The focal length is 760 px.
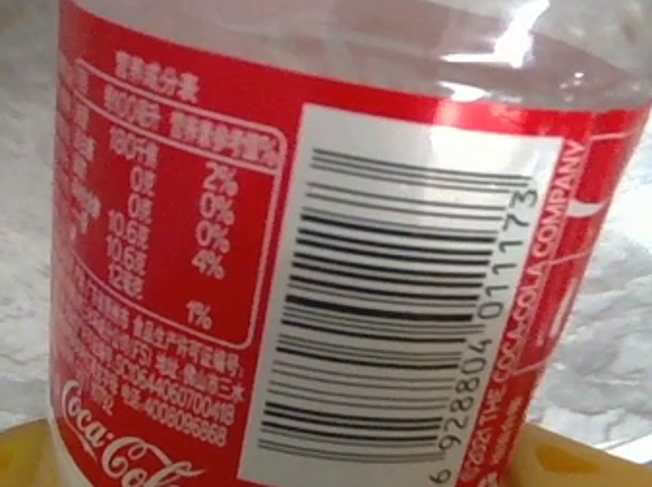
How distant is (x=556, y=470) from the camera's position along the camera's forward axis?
8.2cm

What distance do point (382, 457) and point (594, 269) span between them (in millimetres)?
152

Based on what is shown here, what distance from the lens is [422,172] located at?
57mm

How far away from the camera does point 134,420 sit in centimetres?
6.9

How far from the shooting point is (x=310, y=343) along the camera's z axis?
62 mm

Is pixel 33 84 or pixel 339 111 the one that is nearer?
pixel 339 111

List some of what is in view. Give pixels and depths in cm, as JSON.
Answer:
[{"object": "red-label bottle", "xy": [349, 283], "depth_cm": 6.0}]

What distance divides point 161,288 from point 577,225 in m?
0.035

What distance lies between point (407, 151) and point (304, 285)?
1.3cm

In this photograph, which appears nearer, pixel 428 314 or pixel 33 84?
pixel 428 314

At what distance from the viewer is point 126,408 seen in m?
0.069

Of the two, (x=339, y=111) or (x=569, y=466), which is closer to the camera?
(x=339, y=111)

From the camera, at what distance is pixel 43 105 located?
0.537 feet

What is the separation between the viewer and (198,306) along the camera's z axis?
6.2 cm

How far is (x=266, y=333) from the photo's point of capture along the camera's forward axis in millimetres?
62

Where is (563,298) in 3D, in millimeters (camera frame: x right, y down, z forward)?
(21, 5, 71)

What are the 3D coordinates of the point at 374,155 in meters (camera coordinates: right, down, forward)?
(0.003, -0.006, 0.056)

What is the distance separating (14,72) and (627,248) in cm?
15.8
